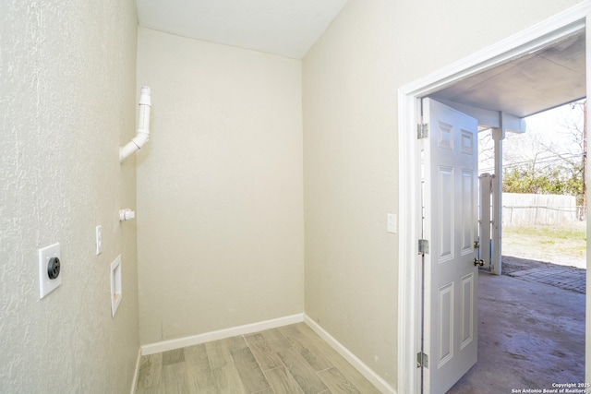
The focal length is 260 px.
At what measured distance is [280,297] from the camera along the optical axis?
2836 mm

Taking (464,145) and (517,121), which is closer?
(464,145)

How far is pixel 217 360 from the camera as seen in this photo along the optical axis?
2.22 metres

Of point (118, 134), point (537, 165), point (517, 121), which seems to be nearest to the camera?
point (118, 134)

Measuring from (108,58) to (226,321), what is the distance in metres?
2.37

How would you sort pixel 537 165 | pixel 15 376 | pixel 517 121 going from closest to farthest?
pixel 15 376, pixel 517 121, pixel 537 165

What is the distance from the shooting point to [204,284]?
99.7 inches

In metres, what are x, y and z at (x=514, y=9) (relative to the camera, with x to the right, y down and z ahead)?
(0.92, -0.79, 1.08)

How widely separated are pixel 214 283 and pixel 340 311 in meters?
1.25

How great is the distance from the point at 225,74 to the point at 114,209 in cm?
181

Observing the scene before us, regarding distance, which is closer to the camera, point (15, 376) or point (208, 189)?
point (15, 376)

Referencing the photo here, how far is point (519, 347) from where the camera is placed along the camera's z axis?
246cm

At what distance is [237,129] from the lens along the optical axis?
264 cm

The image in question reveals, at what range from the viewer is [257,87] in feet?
8.96

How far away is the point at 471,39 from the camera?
1.24 meters

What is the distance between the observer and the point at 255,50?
107 inches

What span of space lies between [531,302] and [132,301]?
487 cm

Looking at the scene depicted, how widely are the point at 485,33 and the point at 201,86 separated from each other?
2249mm

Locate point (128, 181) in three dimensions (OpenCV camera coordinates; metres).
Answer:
(-1.24, -0.12, 1.91)

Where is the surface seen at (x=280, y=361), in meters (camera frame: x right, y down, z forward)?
(-0.13, 1.40, 2.19)

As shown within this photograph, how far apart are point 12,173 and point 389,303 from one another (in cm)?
193

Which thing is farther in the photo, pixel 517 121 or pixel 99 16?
pixel 517 121

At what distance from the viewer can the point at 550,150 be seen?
557 centimetres
